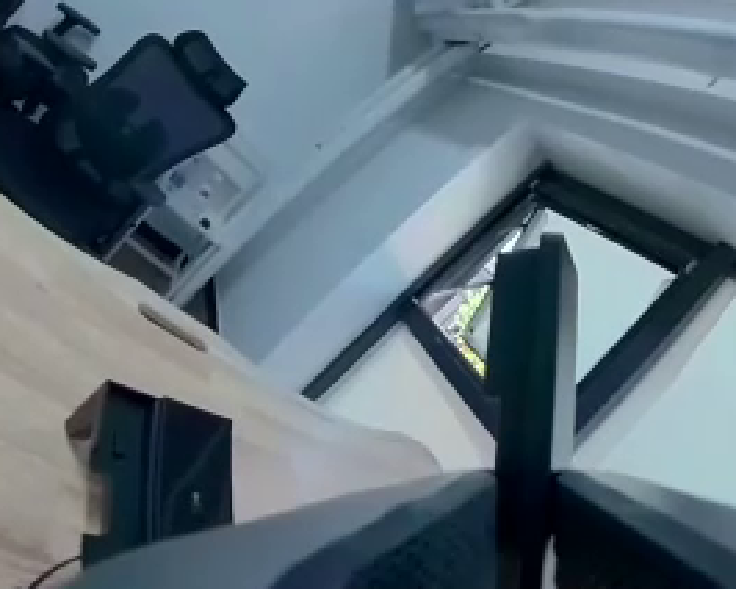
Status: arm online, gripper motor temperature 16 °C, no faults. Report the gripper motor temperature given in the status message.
The gripper motor temperature is 16 °C.
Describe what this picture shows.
A tilted view of an office shows a light wooden desk with a dark boxy object on it, dark office chairs, a window, and gripper jaws around a dark upright block.
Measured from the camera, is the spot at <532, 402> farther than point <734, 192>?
No.
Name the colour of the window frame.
The window frame is black.
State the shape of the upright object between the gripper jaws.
It is a long rectangular block.
